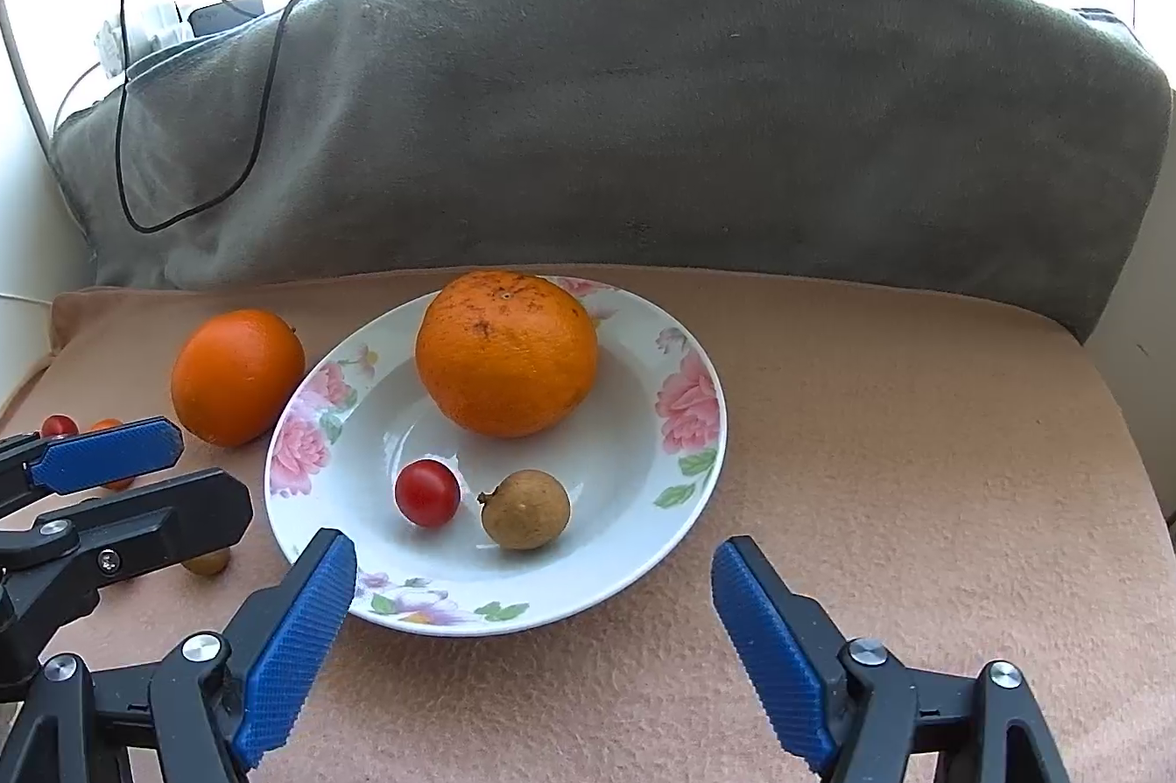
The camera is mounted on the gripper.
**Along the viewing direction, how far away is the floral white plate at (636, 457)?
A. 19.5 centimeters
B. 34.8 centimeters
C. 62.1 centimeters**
A

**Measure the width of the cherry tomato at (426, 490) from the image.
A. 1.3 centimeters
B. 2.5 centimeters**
B

